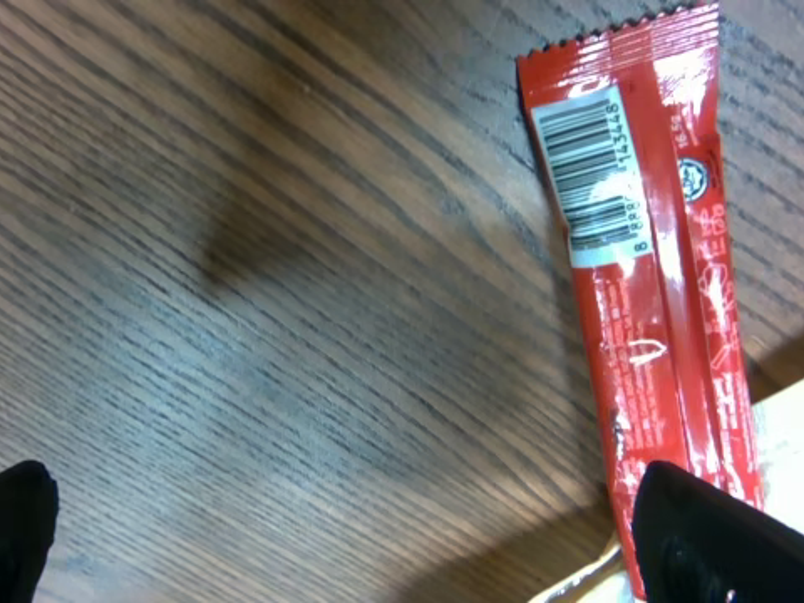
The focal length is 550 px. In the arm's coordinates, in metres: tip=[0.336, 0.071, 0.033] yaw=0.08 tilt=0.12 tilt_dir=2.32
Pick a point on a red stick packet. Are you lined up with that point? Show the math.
Red stick packet: pixel (620, 86)
Spot straight below the gripper: (346, 380)
Error right in the picture ≈ 0.052 m
Error up in the picture ≈ 0.067 m
Picture right, in the arm's axes = (cos(yaw), sin(yaw)) = (cos(0.08), sin(0.08)) = (0.997, 0.080)
Picture up, in the arm's axes = (-sin(yaw), cos(yaw)) = (-0.080, 0.997)
Move = error right × picture right + error up × picture up = 0.052 × (0.997, 0.080) + 0.067 × (-0.080, 0.997) = (0.046, 0.071) m
Goal = tip + move = (0.336, 0.071) + (0.046, 0.071) = (0.382, 0.142) m
Distance to move = √(0.046² + 0.071²) = 0.085 m
Lined up (within 0.02 m)? 0.085 ≥ 0.02, so no
